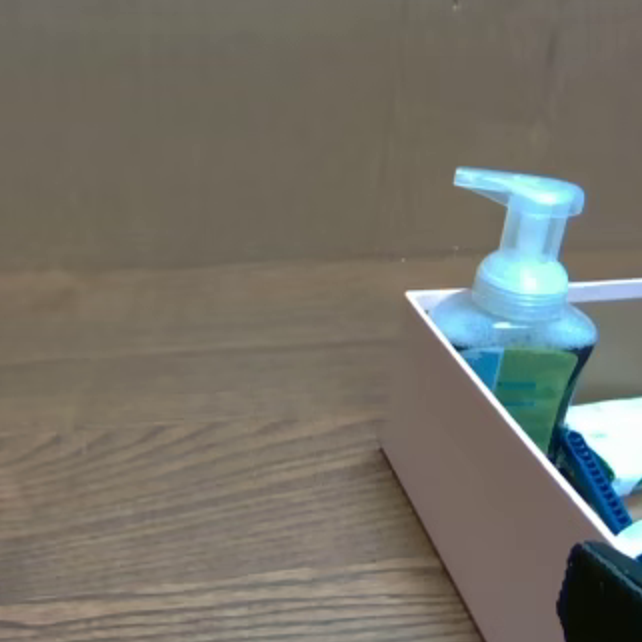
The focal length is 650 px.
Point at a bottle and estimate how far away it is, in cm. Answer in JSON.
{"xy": [521, 335], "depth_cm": 30.5}
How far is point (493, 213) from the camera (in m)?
0.64
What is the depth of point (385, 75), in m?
0.56
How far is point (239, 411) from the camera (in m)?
0.42
